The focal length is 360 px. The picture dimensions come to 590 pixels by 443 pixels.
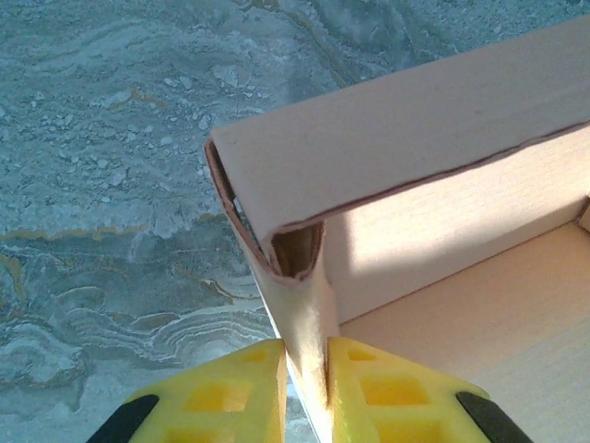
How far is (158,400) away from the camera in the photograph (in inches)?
2.47

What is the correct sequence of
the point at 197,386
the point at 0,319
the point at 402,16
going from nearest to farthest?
1. the point at 197,386
2. the point at 0,319
3. the point at 402,16

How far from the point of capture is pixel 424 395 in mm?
65

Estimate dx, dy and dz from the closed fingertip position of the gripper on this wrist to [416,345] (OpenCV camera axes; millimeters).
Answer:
(44, 13, 48)

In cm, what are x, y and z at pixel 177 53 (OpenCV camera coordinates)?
(-4.7, -6.5, 13.8)

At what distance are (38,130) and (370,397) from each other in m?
0.142

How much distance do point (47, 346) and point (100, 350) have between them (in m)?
0.018

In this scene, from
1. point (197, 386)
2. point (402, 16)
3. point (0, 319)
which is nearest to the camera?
point (197, 386)

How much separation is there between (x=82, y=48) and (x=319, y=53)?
90 millimetres

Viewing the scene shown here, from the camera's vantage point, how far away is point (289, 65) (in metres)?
0.146

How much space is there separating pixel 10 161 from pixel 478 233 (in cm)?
17.7

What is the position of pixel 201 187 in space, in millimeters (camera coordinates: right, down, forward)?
(-38, -13, 140)

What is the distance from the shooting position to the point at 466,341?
140mm

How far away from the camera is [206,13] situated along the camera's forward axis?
0.460 ft

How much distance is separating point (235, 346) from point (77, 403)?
0.061 m

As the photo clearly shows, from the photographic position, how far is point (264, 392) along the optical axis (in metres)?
0.065

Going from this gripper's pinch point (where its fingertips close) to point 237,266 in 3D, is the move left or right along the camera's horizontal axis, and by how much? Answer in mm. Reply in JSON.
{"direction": "left", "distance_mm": 26}

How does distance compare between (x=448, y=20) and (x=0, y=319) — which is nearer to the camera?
(x=0, y=319)

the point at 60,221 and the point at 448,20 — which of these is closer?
the point at 60,221

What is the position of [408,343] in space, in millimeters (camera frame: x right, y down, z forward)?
(43, 48, 141)

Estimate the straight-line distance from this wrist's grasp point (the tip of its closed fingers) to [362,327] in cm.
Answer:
5.9

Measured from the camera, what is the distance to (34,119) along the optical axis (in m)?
0.130

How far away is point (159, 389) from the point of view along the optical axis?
6.6 cm

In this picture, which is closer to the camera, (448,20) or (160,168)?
(160,168)

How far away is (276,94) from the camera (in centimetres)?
14.5

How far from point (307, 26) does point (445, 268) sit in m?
0.114

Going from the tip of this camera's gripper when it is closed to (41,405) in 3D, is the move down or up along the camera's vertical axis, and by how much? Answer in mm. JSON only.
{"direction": "down", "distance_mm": 32}
